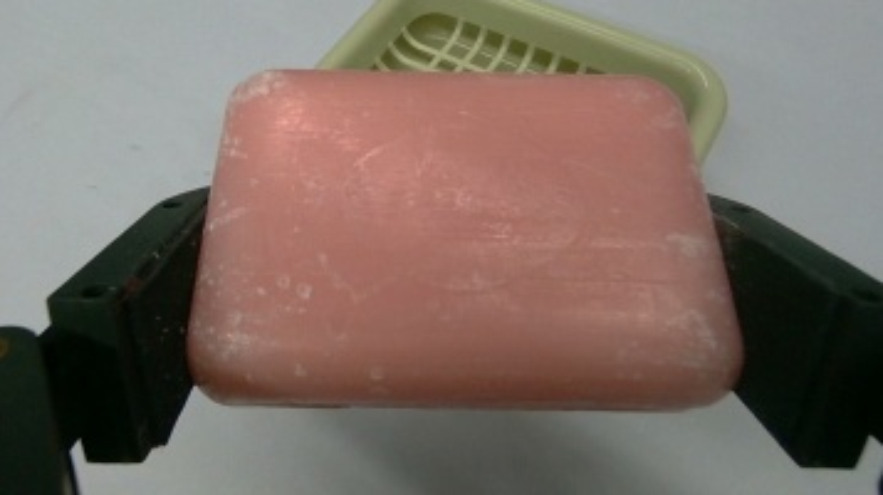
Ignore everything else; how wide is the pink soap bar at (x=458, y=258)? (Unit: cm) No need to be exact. 5cm
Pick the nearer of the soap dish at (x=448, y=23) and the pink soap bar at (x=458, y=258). the pink soap bar
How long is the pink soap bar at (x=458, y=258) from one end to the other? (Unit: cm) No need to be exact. 7cm
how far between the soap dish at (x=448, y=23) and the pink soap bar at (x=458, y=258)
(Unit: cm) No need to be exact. 16cm
